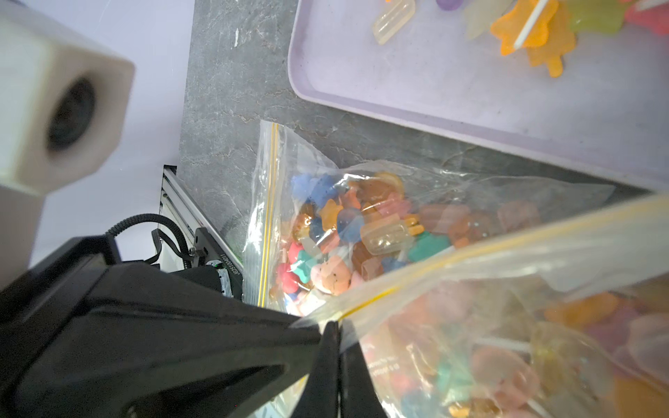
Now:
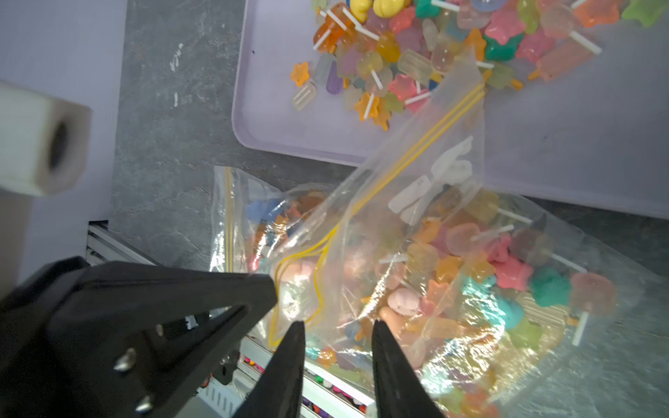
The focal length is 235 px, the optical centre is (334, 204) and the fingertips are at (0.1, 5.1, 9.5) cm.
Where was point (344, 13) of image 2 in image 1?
out of view
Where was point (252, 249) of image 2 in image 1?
[292, 233]
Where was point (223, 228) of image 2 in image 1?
[263, 200]
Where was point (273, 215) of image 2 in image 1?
[323, 196]
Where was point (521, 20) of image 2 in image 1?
out of view
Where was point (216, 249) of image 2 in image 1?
[254, 223]
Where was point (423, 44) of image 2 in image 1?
out of view
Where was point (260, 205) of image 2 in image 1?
[309, 181]
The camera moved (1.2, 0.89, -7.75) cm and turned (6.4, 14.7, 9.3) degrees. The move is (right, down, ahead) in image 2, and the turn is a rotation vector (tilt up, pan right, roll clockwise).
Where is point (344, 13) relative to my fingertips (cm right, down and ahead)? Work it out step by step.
Match in image 1: out of view, so can't triangulate
Estimated depth: about 20.1 cm
Right of the camera: about 0.8 cm
Down from the camera: about -15.3 cm
Offset = (right, down, depth) - fingertips = (0.8, -15.3, 20.1) - (0.1, 5.1, 9.5) = (0.7, -20.4, 10.6) cm
Between the fingers? no
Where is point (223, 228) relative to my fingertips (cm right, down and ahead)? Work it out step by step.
Match in image 1: (263, 200)
Lens distortion: small
Corrected for the turn = (263, 200) rotated by (-6.4, -14.7, -9.3) degrees = (192, 246)
Shift in x = 192 - 223 = -31 px
Pixels from centre = 192 - 334 = -142 px
Depth = (focal length * move right - pixels from centre * move ahead) / shift = (235 * 1.2 - (-142) * (-7.75)) / (-31) = (282 - 1100.5) / (-31) = -818.5 / (-31) = 26.4 cm
Right of the camera: about -12.6 cm
Down from the camera: about 2.5 cm
Offset = (right, down, depth) - fingertips = (-12.6, 2.5, 26.4) - (0.1, 5.1, 9.5) = (-12.7, -2.6, 16.9) cm
Between the fingers? no
